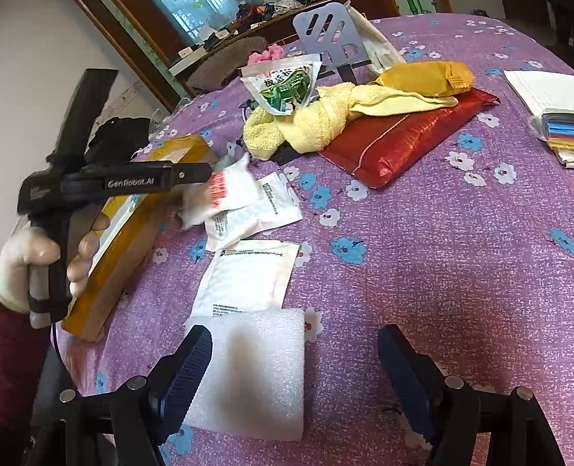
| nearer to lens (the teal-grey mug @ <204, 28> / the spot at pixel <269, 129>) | No teal-grey mug in view |
| the spot at pixel <513, 345> camera distance | 82 millimeters |
